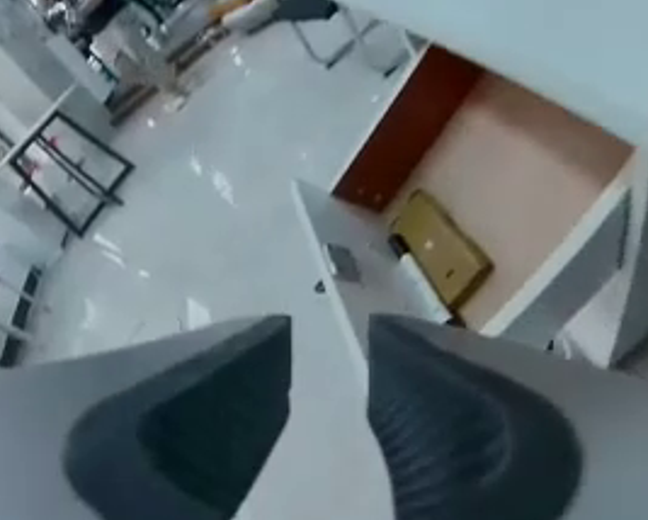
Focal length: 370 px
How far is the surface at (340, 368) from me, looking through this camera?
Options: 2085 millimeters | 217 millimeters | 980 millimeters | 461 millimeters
980 millimeters
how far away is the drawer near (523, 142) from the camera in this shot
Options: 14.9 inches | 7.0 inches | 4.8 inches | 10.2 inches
14.9 inches
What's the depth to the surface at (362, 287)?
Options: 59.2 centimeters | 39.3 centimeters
39.3 centimeters
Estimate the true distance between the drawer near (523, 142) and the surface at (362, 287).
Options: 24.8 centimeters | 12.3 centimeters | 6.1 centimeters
24.8 centimeters
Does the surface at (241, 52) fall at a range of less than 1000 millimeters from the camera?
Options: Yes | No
No
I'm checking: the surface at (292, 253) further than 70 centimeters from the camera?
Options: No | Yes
Yes
